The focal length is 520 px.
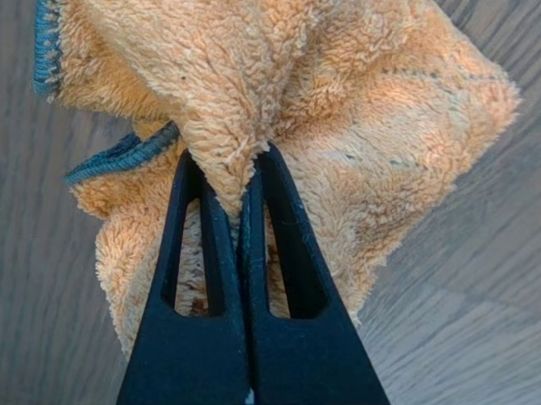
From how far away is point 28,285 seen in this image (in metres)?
0.285

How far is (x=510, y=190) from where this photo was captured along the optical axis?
0.222 meters

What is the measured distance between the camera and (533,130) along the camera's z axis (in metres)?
0.201

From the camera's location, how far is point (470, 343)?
301mm

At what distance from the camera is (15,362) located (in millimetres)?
349

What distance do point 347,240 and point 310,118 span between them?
0.031 m

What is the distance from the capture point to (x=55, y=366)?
34.9 cm

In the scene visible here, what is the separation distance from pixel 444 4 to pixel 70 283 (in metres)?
0.227

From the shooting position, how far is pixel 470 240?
0.797ft

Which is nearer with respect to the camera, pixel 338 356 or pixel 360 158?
pixel 338 356

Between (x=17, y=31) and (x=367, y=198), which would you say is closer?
(x=367, y=198)

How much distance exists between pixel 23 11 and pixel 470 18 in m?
0.149

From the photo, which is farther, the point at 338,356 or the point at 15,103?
the point at 15,103

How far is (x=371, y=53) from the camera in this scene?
133mm

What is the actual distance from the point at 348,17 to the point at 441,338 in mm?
220

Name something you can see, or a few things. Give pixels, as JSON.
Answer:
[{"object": "orange microfibre cloth", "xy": [266, 40]}]

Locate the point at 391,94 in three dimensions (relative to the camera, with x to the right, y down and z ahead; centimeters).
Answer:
(3.0, -2.8, 13.8)

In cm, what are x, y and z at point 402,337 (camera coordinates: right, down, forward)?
(6.8, 7.2, 30.0)
